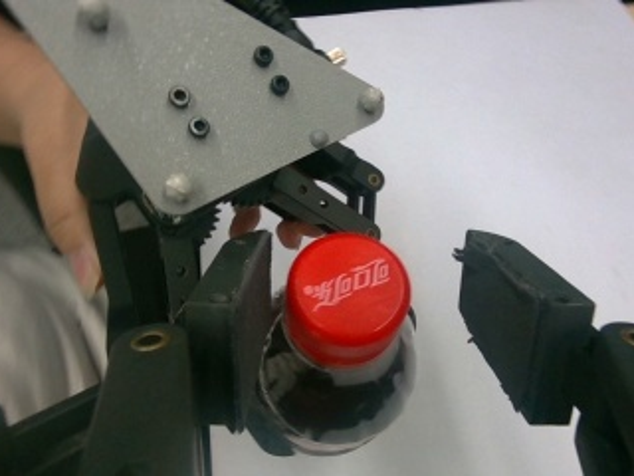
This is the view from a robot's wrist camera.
The camera's distance to the surface at 419,344 comes out to 301 millimetres.
The distance of the surface at 284,359 from the surface at 619,22 is about 564 millimetres.
The surface at 22,407 is at a depth of 252 millimetres.
